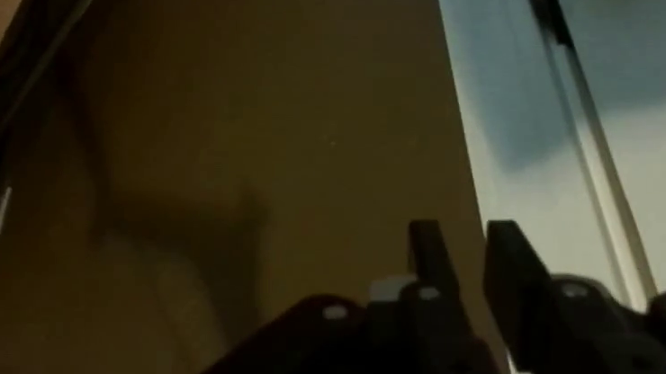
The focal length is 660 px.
Q: Give me the direct distance from the spot at pixel 454,244 to the spot at pixel 570,227.
a) 7cm
b) 4cm
A: a
Q: What's the camera's distance to the spot at pixel 454,244?
a) 77cm
b) 35cm
A: b
Q: Which one is closer to the lens, the spot at pixel 54,179 or the spot at pixel 582,115, in this image?
a) the spot at pixel 54,179
b) the spot at pixel 582,115
A: b
Q: is the spot at pixel 182,211 behind the spot at pixel 570,227 depth-wise
a) No
b) Yes
A: b
